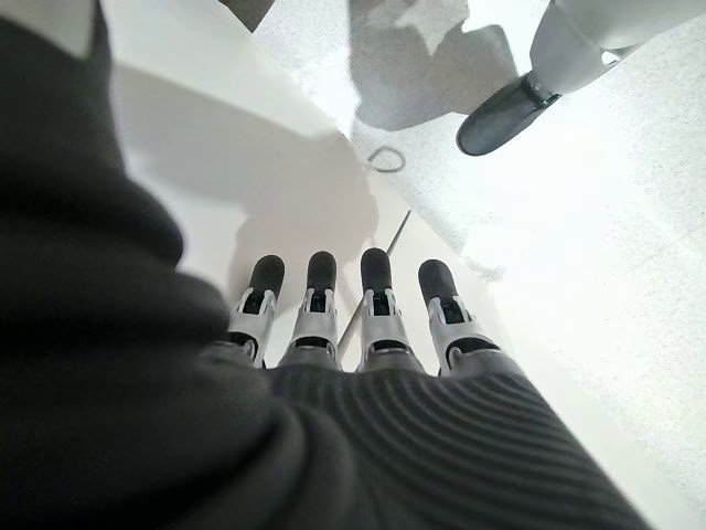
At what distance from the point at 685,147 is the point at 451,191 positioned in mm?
288

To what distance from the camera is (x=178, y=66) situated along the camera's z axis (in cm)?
22.0

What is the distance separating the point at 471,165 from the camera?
49.4 centimetres

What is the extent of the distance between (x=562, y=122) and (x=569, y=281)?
0.227 meters

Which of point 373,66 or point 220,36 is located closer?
point 220,36

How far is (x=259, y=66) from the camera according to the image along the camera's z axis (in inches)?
14.67

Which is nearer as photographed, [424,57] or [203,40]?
[203,40]

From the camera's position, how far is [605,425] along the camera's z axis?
1.417 feet

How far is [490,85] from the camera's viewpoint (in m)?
0.461

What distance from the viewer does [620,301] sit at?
476 mm

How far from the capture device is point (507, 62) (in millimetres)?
446

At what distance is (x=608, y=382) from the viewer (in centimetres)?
50.3

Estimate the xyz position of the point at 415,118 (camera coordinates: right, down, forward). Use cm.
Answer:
(13.8, -22.5, 50.2)

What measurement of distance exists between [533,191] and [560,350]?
25.4 cm

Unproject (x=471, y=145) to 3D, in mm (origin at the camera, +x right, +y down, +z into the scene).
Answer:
(213, -176, 478)

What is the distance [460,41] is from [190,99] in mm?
427

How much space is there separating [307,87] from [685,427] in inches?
31.31

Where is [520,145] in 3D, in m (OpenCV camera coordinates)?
(0.279, -0.172, 0.469)

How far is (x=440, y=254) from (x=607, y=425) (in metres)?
0.347

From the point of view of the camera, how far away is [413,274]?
28.7 centimetres

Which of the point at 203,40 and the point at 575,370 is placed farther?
the point at 575,370
